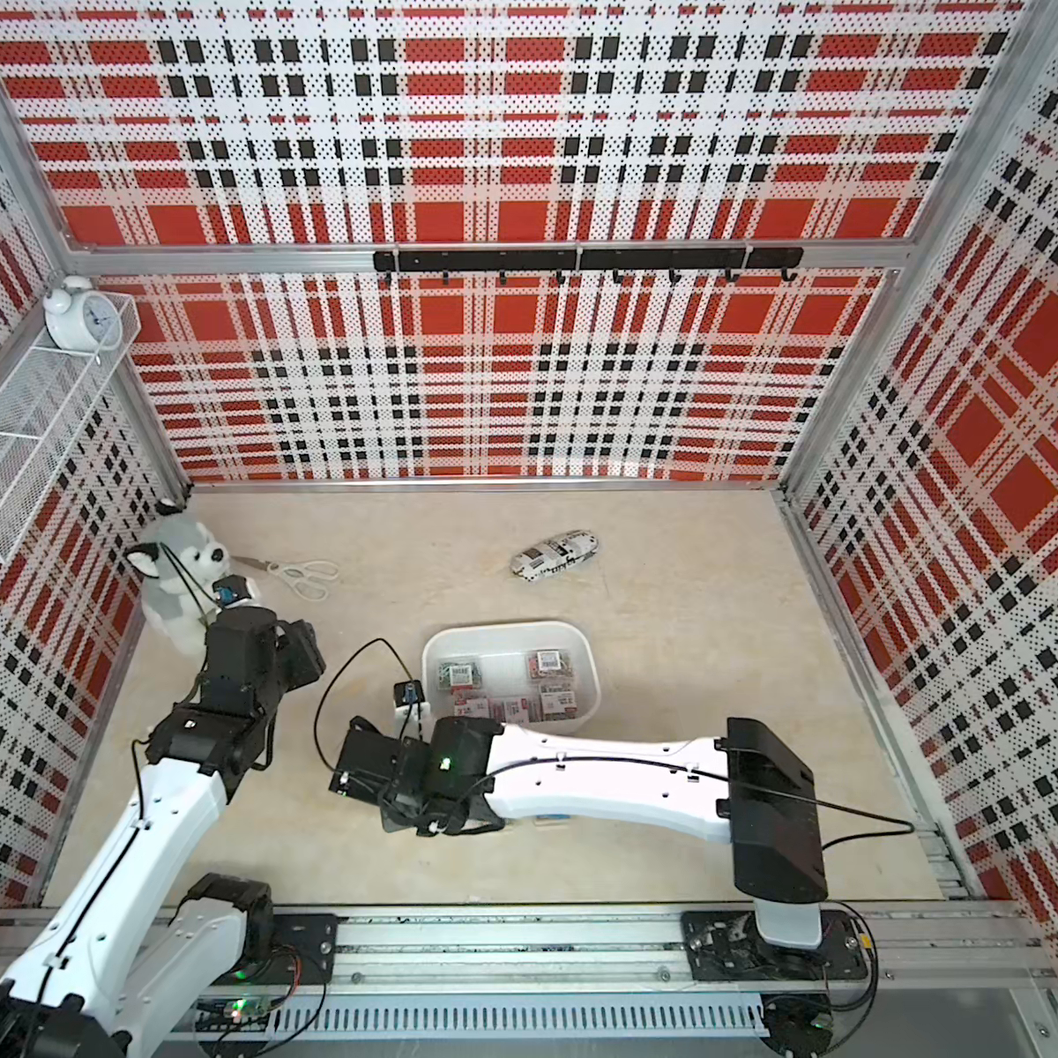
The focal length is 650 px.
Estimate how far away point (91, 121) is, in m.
0.798
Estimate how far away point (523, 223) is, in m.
0.899
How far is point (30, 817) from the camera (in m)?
0.848
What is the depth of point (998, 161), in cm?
80.4
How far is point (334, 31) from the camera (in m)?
0.728
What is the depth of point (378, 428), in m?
1.209
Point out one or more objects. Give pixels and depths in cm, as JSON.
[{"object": "aluminium base rail", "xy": [431, 945], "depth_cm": 76.0}, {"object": "white alarm clock", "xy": [75, 316], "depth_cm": 81.0}]
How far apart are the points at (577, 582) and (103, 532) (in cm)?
77.8
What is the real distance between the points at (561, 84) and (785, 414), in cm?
68.4
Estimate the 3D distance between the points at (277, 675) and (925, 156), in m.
1.036
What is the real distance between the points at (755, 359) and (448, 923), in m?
0.971
